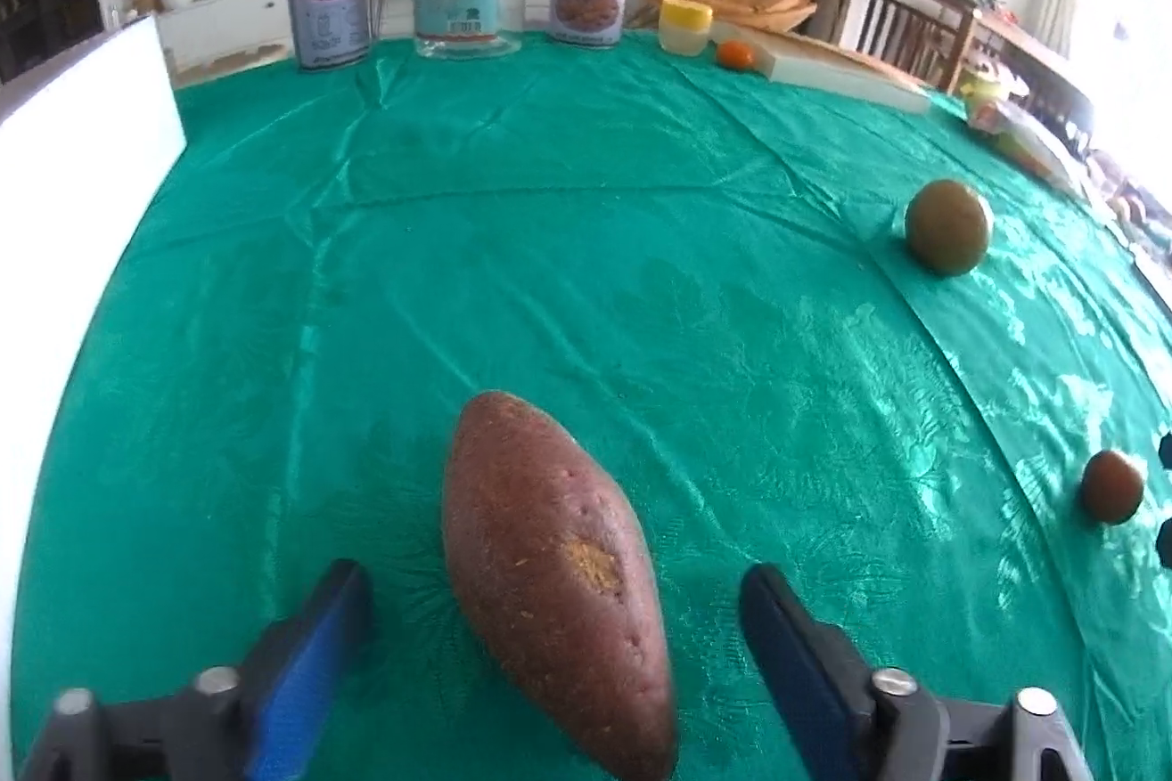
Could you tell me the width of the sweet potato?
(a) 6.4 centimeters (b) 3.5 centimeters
b
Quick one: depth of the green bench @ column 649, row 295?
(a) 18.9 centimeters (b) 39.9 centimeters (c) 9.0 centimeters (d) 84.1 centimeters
a
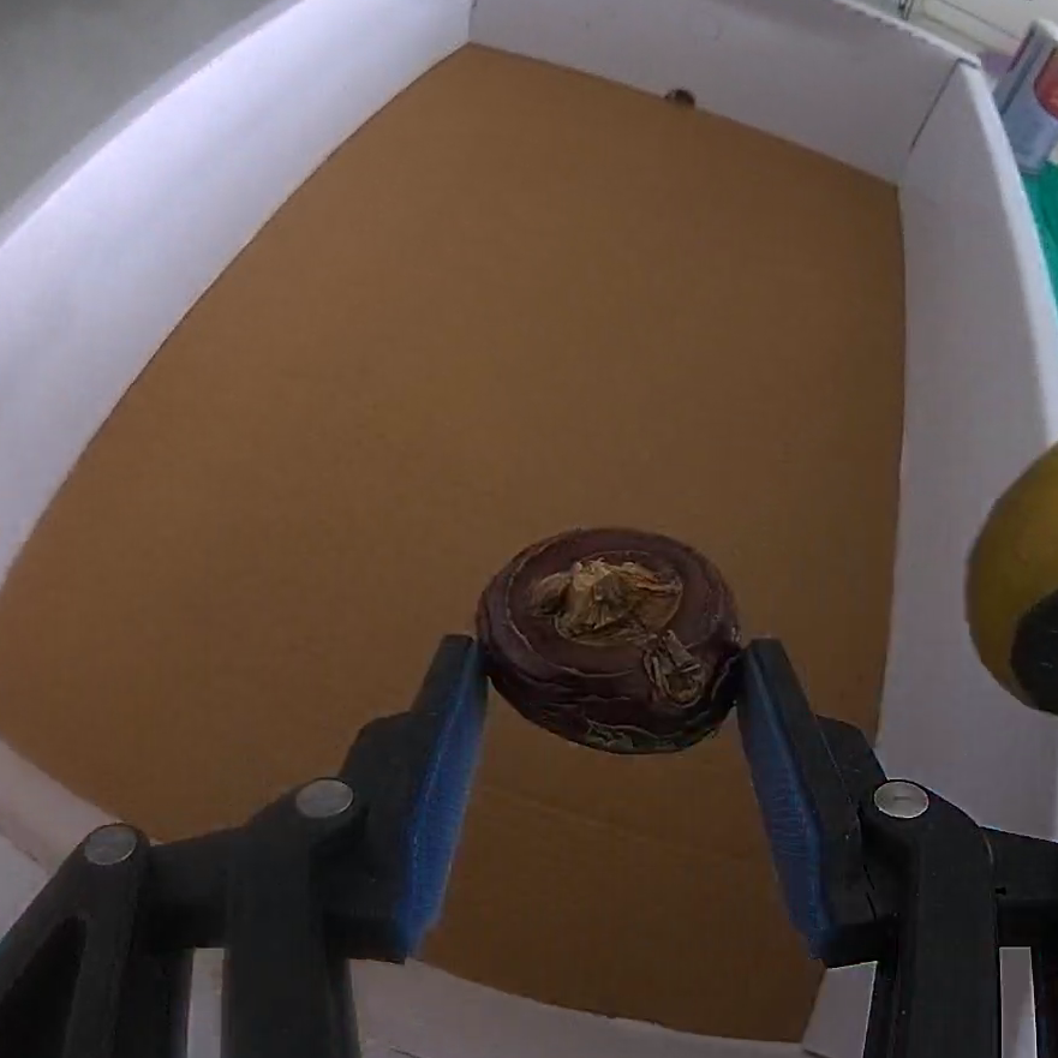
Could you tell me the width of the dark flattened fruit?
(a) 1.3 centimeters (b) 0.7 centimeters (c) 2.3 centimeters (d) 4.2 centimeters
d
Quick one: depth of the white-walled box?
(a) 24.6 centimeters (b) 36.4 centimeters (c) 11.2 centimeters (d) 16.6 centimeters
a
